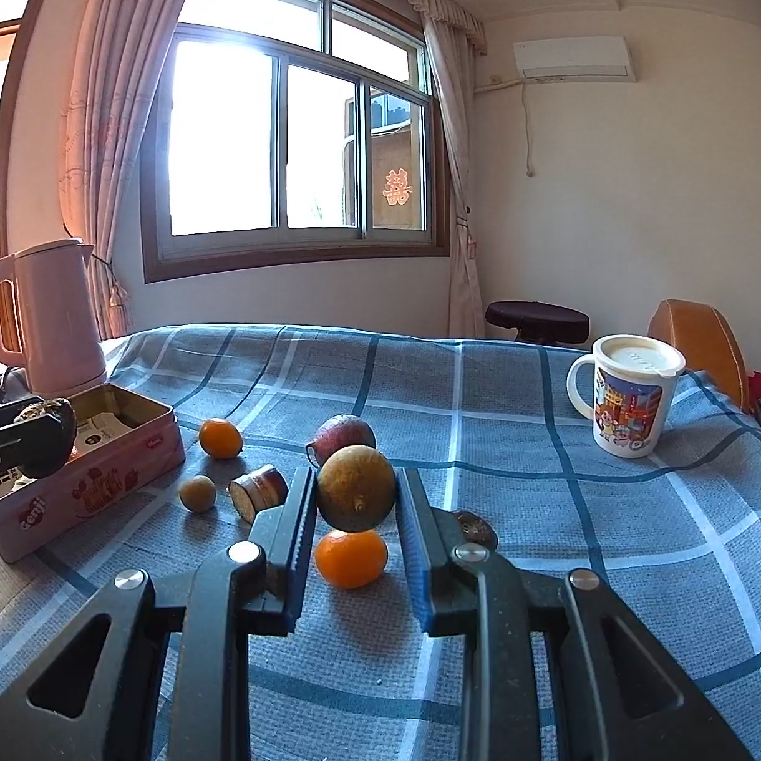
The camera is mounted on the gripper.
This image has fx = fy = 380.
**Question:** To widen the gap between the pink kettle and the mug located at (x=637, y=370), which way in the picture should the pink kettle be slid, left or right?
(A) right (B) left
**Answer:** B

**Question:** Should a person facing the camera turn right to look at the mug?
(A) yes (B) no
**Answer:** B

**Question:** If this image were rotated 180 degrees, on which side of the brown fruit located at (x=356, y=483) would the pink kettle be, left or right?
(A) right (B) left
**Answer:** A

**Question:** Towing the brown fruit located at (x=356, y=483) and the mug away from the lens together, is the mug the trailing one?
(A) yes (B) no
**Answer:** B

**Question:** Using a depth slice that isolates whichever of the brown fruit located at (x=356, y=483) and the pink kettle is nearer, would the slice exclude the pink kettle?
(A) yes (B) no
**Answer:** A

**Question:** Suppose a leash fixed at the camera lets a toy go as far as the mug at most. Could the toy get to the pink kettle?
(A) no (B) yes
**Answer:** A

